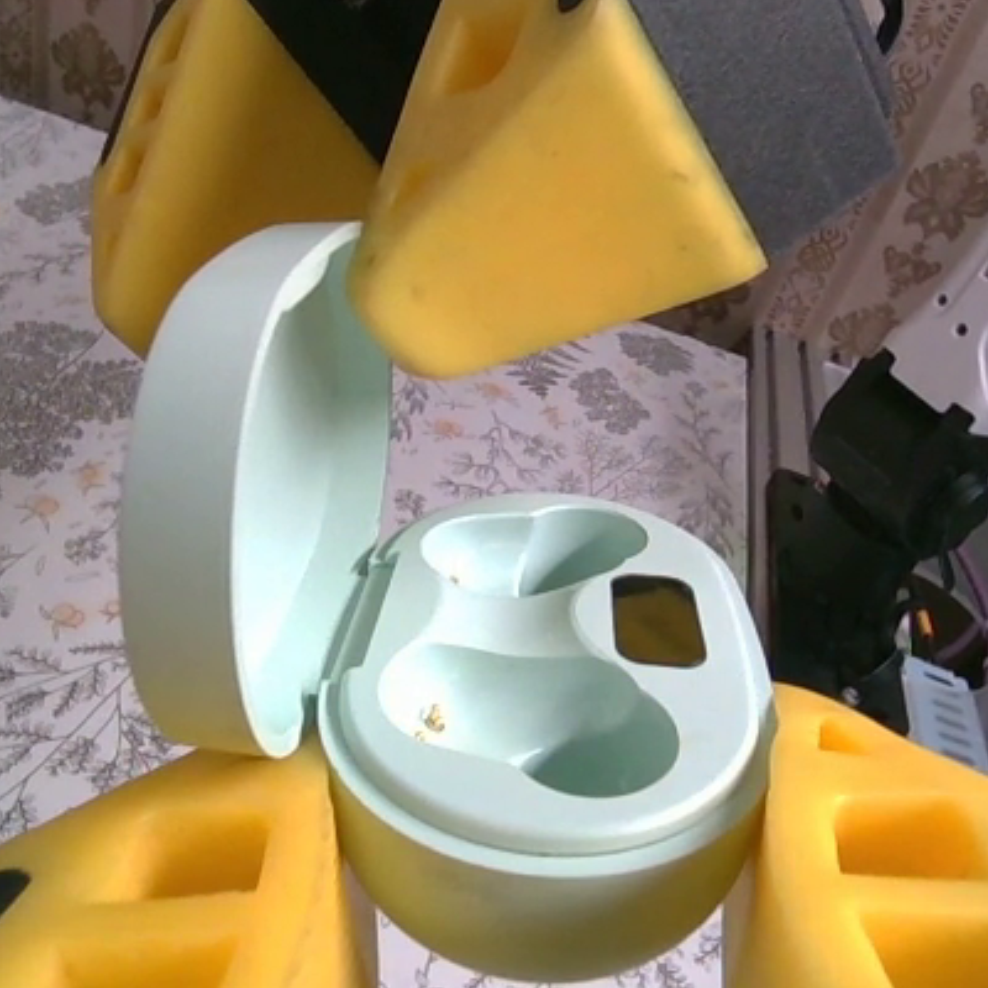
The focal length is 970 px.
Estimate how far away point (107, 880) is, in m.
0.06
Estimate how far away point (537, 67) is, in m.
0.09
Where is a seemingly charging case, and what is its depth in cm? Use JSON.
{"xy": [532, 685], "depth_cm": 8.6}
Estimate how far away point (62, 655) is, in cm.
39.3
